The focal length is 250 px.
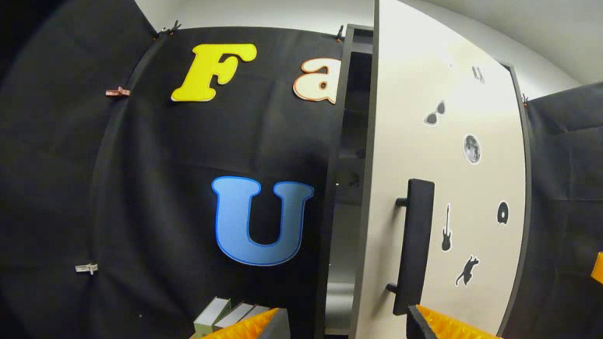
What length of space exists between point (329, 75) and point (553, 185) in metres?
1.197

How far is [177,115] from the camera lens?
0.798 meters

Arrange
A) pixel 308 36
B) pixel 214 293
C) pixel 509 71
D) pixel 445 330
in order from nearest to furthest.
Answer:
pixel 445 330 < pixel 509 71 < pixel 214 293 < pixel 308 36

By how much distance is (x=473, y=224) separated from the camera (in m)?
0.289

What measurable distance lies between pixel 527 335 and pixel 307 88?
5.589ft

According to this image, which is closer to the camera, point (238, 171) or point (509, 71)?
point (509, 71)

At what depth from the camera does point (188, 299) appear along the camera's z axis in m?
0.698

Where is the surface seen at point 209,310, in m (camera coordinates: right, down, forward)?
(-0.233, 0.356, 0.465)

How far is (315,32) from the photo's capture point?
95.3cm

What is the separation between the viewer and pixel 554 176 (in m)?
0.733

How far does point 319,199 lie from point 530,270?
3.671 ft

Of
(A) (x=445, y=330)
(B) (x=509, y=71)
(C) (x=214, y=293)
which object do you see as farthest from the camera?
(C) (x=214, y=293)

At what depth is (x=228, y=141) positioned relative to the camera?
81.2 centimetres

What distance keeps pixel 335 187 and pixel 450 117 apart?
0.211 m

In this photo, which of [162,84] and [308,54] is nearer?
[162,84]

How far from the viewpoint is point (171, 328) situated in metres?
0.663

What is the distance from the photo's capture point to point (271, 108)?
0.854m

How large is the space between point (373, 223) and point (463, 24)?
1483 millimetres

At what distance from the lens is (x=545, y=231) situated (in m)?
0.714

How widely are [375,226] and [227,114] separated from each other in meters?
0.724

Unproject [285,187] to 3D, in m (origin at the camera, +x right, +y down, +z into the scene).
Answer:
(-0.053, 0.065, 0.810)

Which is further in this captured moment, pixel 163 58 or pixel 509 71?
pixel 163 58

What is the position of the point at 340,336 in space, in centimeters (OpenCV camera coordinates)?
(5.3, 31.8, 32.9)
